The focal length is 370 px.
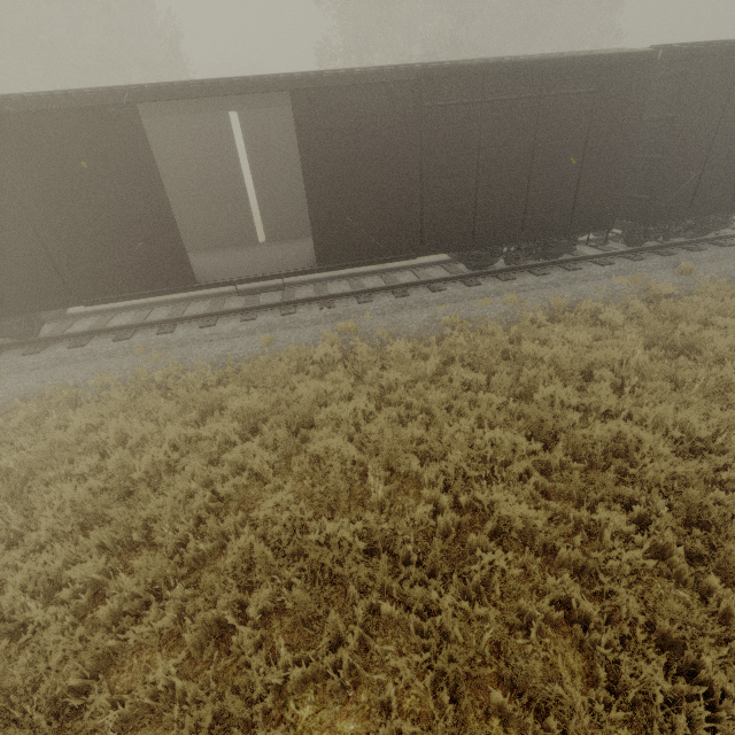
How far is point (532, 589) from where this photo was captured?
4145mm

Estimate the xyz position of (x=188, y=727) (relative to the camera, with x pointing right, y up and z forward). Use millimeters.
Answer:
(-1507, -3039, 3102)

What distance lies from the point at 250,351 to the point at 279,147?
6035mm

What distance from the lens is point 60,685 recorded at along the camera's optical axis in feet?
11.6

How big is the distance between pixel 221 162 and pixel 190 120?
3.70 ft

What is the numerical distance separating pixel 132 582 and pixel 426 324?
7.19 m

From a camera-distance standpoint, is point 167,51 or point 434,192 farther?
point 167,51

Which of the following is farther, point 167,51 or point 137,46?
point 137,46

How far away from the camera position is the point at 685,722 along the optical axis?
2.96 metres

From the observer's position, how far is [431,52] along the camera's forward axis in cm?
2169

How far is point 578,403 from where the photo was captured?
249 inches

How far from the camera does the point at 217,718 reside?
3.41 m

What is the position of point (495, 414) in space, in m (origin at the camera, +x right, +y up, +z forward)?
(2.20, -0.80, 6.30)

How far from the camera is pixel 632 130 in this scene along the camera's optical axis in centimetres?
860

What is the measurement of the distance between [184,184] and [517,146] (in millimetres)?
8696

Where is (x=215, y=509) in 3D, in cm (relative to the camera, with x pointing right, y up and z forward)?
(-222, -207, 535)

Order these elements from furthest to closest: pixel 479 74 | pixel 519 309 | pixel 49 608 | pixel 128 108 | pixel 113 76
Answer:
pixel 113 76 > pixel 519 309 > pixel 479 74 > pixel 128 108 > pixel 49 608

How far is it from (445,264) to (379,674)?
10724mm

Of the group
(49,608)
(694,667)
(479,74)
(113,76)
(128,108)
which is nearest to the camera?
(694,667)

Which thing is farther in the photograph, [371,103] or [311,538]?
[371,103]

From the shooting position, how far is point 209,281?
844 centimetres

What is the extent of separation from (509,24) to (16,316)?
32326 mm
